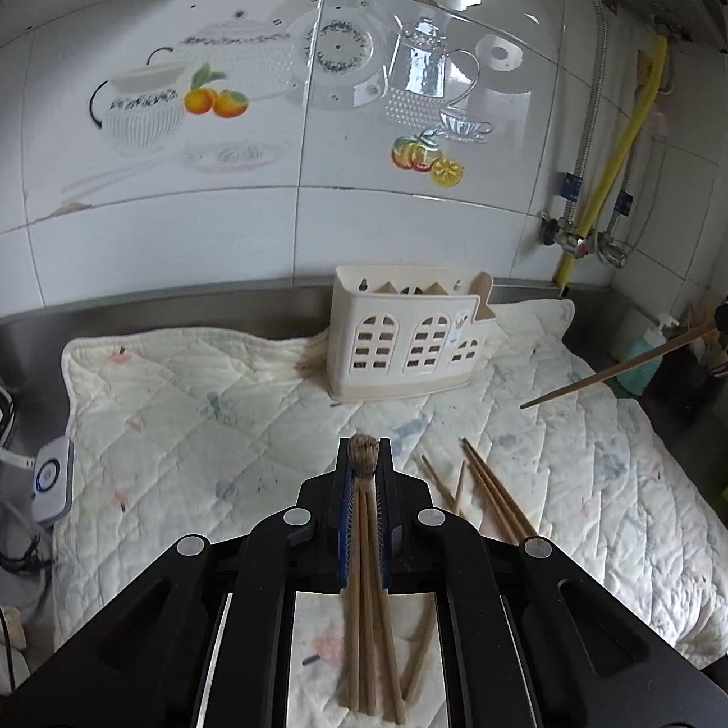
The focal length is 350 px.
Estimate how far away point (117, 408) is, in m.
0.324
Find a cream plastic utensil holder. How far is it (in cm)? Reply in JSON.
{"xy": [408, 331], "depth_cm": 35.4}
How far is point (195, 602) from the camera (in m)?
0.046
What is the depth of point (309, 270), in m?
0.394
